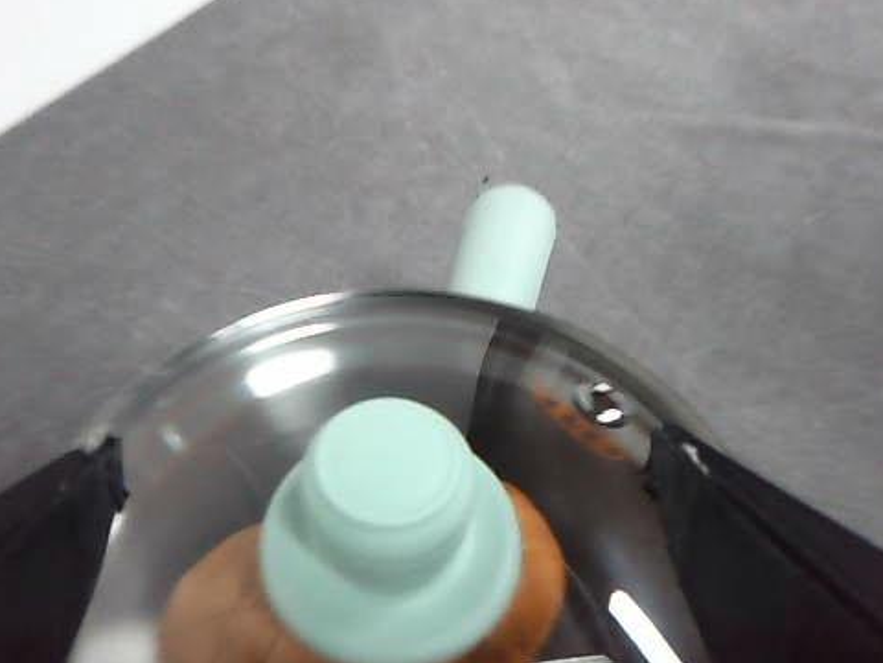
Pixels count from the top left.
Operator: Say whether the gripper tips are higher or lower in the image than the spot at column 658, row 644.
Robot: higher
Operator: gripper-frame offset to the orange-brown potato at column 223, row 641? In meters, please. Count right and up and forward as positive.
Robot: -0.034, -0.061, 0.025
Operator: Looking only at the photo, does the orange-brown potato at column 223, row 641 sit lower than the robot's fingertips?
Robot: yes
